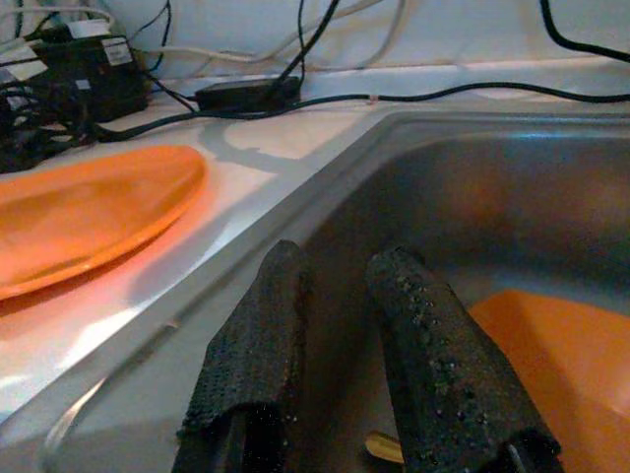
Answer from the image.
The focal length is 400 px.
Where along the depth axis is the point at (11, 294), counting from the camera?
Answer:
19.4 cm
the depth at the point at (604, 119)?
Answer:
31.6 cm
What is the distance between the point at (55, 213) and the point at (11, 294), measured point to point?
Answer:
10.1 cm
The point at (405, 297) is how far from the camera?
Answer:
7.6 cm
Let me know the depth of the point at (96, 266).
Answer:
22.0 cm
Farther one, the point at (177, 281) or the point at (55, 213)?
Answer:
the point at (55, 213)
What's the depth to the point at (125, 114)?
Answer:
57.6 cm
